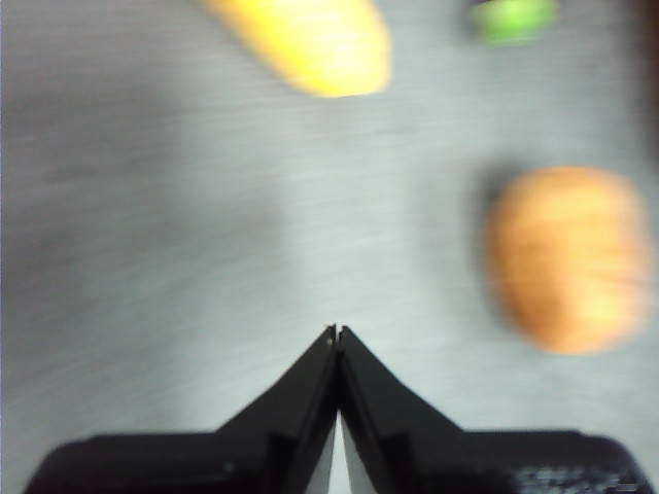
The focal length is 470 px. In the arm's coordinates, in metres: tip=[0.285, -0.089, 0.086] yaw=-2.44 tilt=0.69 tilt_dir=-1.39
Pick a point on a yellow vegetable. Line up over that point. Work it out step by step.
Yellow vegetable: at (309, 41)
Going straight down, the gripper lands at: (272, 346)
Offset right in the picture ≈ 0.003 m
Offset up in the picture ≈ 0.122 m
Picture right, in the arm's axes = (cos(yaw), sin(yaw)) = (cos(-2.44), sin(-2.44)) = (-0.764, -0.645)
Picture up, in the arm's axes = (-sin(yaw), cos(yaw)) = (0.645, -0.764)
Move = offset right · picture right + offset up · picture up = 0.003 · (-0.764, -0.645) + 0.122 · (0.645, -0.764) = (0.076, -0.095) m
New position = tip + move = (0.285, -0.089) + (0.076, -0.095) = (0.361, -0.184) m
Length of the move = √(0.076² + (-0.095)²) = 0.122 m
Lined up already (within 0.02 m)? 0.122 ≥ 0.02, so no
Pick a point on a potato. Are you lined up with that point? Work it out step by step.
Potato: at (571, 257)
Going straight down, the gripper lands at: (272, 346)
Offset right in the picture ≈ 0.124 m
Offset up in the picture ≈ 0.039 m
Picture right, in the arm's axes = (cos(yaw), sin(yaw)) = (cos(-2.44), sin(-2.44)) = (-0.764, -0.645)
Picture up, in the arm's axes = (-sin(yaw), cos(yaw)) = (0.645, -0.764)
Move = offset right · picture right + offset up · picture up = 0.124 · (-0.764, -0.645) + 0.039 · (0.645, -0.764) = (-0.070, -0.110) m
New position = tip + move = (0.285, -0.089) + (-0.070, -0.110) = (0.215, -0.199) m
Length of the move = √((-0.070)² + (-0.110)²) = 0.130 m
Lined up (within 0.02 m)? 0.130 ≥ 0.02, so no
